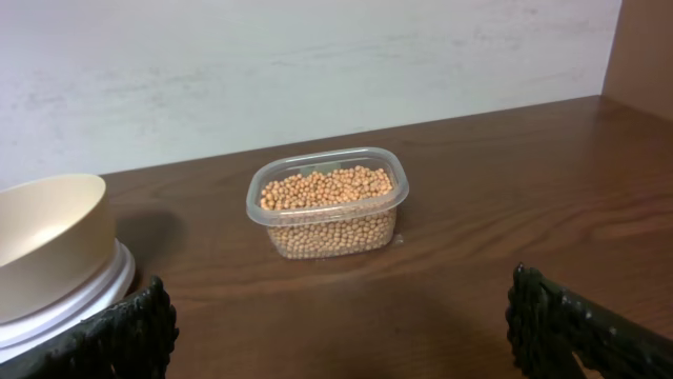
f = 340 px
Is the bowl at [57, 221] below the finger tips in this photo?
No.
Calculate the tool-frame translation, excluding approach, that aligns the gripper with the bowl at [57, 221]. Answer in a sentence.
It's 30.5 cm left and 11.7 cm down.
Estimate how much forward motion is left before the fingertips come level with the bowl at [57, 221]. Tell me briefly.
24.8 cm ahead.
